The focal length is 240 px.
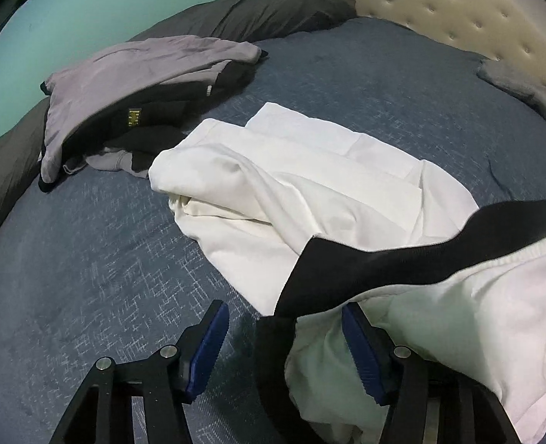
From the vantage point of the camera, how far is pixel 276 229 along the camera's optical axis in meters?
0.16

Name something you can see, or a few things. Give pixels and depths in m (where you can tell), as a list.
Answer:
- tufted cream headboard (476, 18)
- blue bedspread (92, 268): 0.192 m
- black waistband (418, 253): 0.104 m

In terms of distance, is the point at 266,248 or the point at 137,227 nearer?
the point at 266,248

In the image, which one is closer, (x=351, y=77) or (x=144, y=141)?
(x=144, y=141)

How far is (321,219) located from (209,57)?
1.398 ft

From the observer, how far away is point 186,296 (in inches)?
6.29

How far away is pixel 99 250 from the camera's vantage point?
20.4cm

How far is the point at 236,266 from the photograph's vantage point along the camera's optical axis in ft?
0.53

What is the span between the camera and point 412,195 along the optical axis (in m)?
0.16

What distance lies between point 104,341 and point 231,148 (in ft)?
0.70

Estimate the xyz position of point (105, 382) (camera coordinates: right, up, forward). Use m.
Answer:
(-0.057, -0.051, 0.050)

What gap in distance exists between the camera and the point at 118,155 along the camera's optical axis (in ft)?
0.94

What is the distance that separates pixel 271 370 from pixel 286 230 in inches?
3.53

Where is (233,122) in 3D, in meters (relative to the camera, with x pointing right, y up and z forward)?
(-0.056, 0.139, 0.306)

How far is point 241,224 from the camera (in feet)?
0.57

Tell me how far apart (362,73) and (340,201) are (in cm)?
37.3

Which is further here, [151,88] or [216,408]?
[151,88]

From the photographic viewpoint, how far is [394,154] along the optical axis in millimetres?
204
